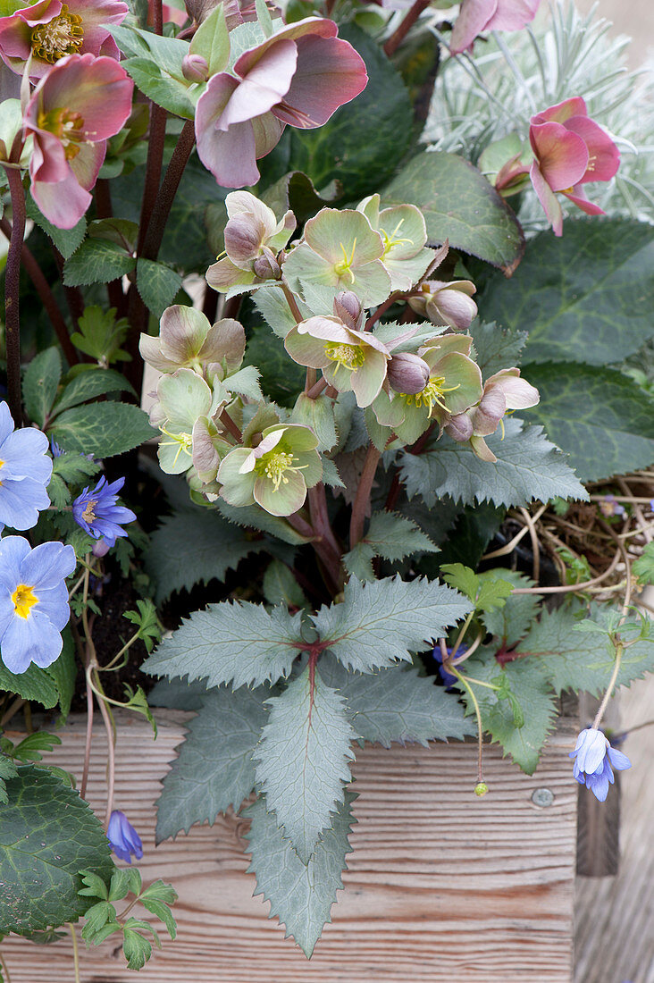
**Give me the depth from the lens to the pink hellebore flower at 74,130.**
approx. 53.1cm

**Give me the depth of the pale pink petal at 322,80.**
approx. 56.4cm

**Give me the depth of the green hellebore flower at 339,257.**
approx. 54.7cm

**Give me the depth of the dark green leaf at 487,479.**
approx. 65.4cm

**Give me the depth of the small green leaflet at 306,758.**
approx. 60.7cm

